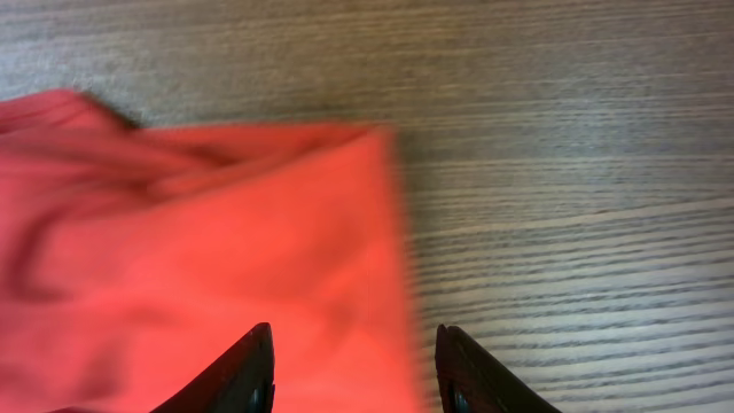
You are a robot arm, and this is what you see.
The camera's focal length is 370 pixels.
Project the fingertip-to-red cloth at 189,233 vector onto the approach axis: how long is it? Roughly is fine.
That'd be 7 centimetres.
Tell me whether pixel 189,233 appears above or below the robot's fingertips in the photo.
In the photo, pixel 189,233 is above the robot's fingertips.
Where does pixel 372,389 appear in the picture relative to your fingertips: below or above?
Pixel 372,389 appears below the fingertips in the picture.
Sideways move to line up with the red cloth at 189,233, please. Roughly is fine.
7 centimetres left or so.
